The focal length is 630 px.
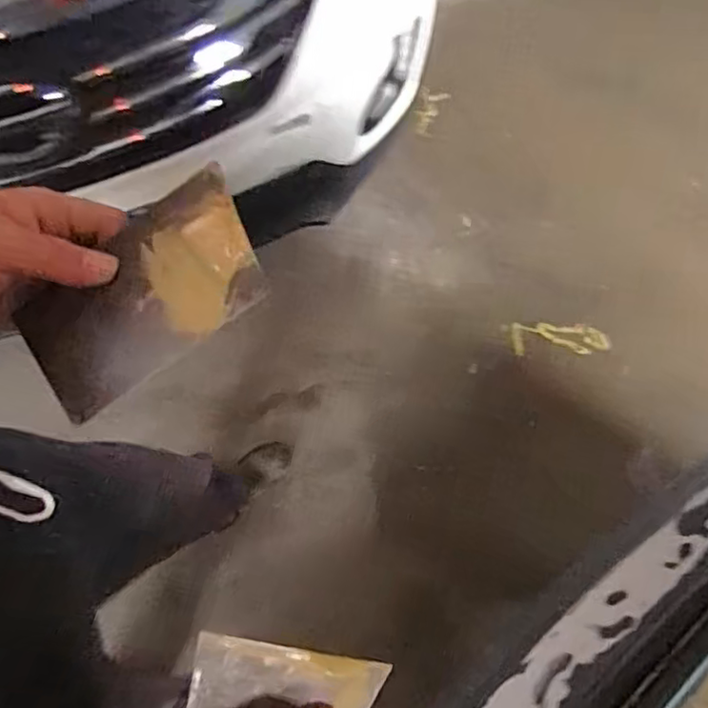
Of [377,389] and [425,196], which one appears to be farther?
[425,196]

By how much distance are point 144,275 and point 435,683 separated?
1157 mm

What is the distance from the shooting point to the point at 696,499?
2.562 ft

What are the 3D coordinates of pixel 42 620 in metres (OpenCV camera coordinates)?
(-0.360, 0.308, 0.714)

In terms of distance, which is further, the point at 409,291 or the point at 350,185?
the point at 409,291

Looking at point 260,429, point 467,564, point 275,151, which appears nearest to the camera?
point 275,151

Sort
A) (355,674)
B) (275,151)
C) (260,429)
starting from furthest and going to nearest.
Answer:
(260,429) > (275,151) > (355,674)

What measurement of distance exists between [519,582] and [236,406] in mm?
781

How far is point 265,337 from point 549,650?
1127 mm

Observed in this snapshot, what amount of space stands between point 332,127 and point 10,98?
56.3 centimetres

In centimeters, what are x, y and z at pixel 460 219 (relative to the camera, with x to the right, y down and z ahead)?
(30.9, -38.6, 183.7)

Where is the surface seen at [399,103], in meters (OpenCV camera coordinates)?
(0.109, -0.587, 1.522)

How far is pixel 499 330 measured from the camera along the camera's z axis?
1676 millimetres

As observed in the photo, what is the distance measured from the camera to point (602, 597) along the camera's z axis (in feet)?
2.379

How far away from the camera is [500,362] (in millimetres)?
1624

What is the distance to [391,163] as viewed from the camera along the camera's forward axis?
6.092ft

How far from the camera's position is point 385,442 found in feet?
5.076

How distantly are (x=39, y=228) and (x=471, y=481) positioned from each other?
1283mm

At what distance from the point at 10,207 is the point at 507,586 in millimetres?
1261

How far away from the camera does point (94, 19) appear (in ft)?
3.120

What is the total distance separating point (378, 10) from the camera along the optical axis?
122.1 centimetres

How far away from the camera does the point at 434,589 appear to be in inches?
53.67
